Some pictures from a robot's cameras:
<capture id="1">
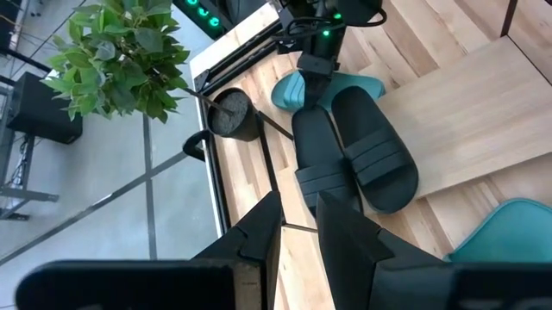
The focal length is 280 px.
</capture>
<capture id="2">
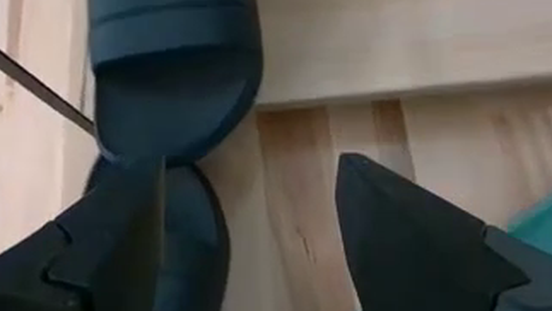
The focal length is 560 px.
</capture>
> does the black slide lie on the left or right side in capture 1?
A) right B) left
A) right
